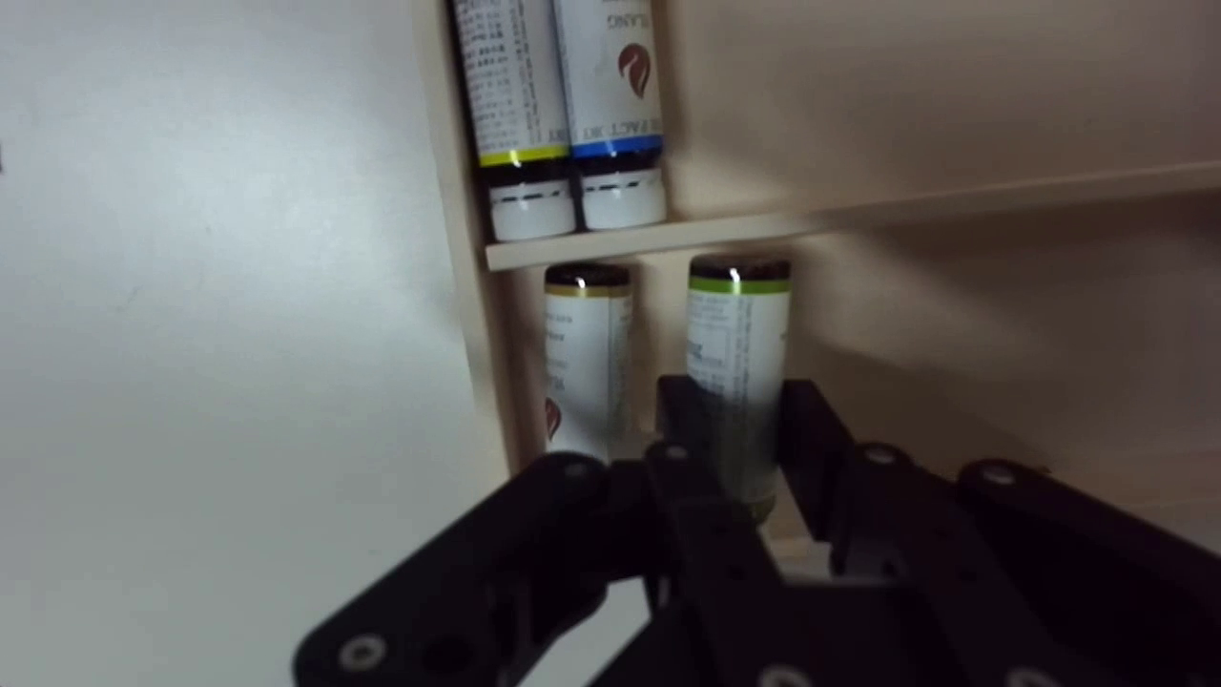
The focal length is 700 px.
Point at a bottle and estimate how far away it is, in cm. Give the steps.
Location: (608, 53)
Edge pixels: (568, 116), (659, 107)
Size in pixels = sqrt((659 - 568)^2 + (116 - 107)^2) = 91 px
Actual size ≈ 2.3 cm
Depth = focal length * actual size / size in pixels = 700 * 2.3 / 91 = 17.7 cm
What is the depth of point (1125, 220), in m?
0.204
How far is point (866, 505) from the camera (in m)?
0.111
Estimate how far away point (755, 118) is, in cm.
19.4
